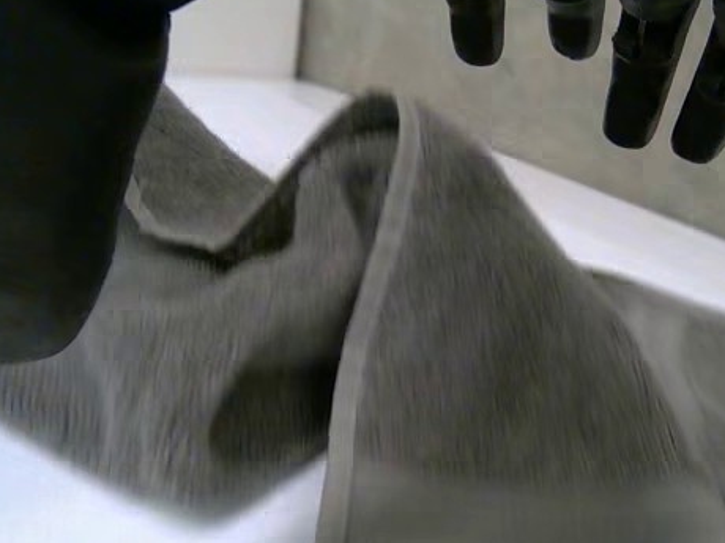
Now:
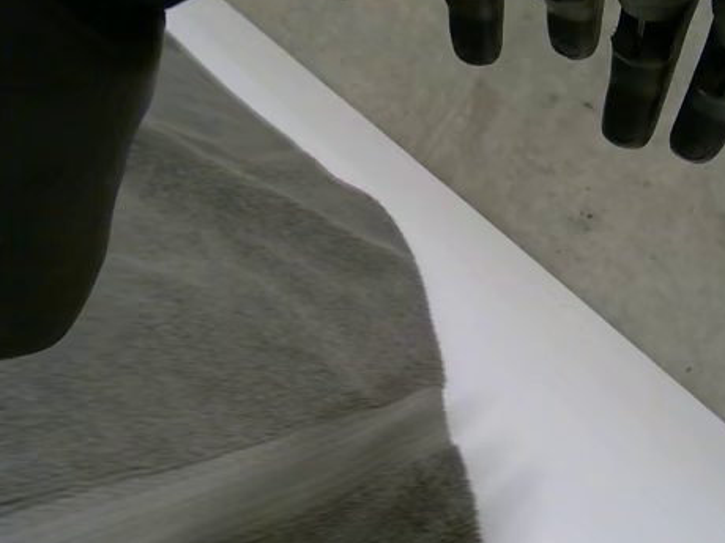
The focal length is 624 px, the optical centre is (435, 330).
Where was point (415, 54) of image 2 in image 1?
[600, 91]
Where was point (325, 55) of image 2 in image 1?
[499, 126]
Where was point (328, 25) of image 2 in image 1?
[495, 96]
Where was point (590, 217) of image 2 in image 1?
out of view
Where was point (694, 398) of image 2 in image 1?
out of view
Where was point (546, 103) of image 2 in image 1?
out of view
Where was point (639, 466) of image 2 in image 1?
out of view
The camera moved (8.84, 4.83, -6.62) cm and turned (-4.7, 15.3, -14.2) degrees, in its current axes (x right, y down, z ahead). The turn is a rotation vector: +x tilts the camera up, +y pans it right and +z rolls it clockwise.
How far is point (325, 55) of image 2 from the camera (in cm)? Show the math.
Same point in image 1: (499, 126)
Lens distortion: small
With the camera's turn undone = (499, 126) rotated by (4.7, -15.3, 14.2) degrees = (389, 70)
Shift in x = 389 − 325 = 64 px
Pixels from centre = 389 − 435 = -46 px
Depth = (focal length × move right − pixels from centre × move ahead) / shift = (624 × 8.84 − (-46) × (-6.62)) / 64 = (5516.16 − 304.52) / 64 = 5211.64 / 64 = 81.4 cm
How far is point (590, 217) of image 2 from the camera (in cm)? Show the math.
Same point in image 1: out of view, so can't triangulate
Estimated depth ≈ 68.5 cm
